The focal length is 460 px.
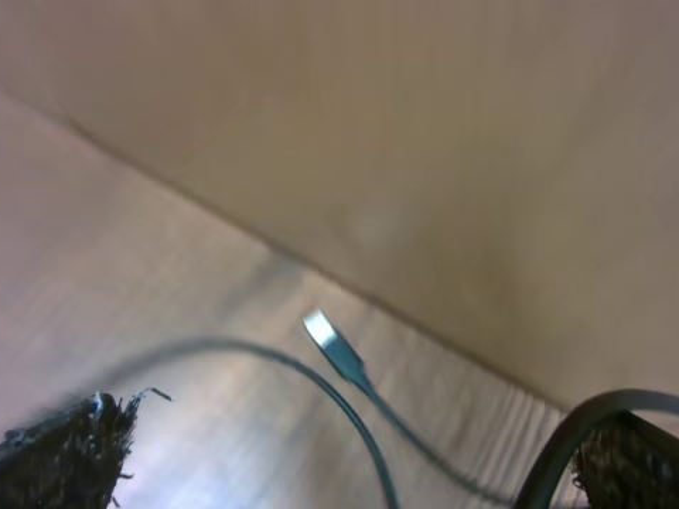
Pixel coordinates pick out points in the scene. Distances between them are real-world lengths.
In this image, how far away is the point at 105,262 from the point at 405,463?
0.198 metres

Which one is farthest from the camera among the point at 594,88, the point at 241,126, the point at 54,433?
the point at 241,126

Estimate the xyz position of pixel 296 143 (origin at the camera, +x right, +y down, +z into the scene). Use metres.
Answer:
(-0.017, -0.043, 0.179)

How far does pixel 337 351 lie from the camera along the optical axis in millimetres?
252

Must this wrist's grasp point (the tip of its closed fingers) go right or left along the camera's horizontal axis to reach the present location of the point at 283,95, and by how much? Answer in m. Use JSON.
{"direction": "left", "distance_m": 0.023}

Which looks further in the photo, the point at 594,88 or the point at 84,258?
the point at 84,258

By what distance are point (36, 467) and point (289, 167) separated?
147mm

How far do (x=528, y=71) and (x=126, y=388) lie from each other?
0.232m

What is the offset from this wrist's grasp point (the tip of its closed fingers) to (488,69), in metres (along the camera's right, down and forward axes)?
(0.033, -0.080, 0.015)

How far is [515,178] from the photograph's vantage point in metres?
0.134

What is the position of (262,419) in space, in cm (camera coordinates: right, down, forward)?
(-3.9, 8.4, 23.7)

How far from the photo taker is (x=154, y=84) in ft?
0.656

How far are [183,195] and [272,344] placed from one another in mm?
108

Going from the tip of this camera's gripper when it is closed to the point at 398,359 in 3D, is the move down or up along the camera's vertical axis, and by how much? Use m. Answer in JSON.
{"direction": "down", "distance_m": 0.024}

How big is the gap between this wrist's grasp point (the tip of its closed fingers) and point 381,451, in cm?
15.5

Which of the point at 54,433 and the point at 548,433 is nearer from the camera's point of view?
the point at 54,433

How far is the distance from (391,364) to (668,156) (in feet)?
0.577

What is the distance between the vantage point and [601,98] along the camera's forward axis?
10.1cm

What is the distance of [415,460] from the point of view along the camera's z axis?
23.3cm

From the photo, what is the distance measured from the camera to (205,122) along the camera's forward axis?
0.664 ft

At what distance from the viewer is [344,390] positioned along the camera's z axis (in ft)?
0.802

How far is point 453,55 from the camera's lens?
11.2 centimetres

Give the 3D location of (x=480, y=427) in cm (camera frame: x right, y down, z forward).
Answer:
(7.5, 9.2, 24.0)

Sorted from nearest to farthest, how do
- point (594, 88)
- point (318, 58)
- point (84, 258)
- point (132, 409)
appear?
point (594, 88) → point (318, 58) → point (132, 409) → point (84, 258)

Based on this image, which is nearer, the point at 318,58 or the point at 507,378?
the point at 318,58

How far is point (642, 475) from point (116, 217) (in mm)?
279

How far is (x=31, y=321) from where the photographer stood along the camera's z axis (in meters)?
0.250
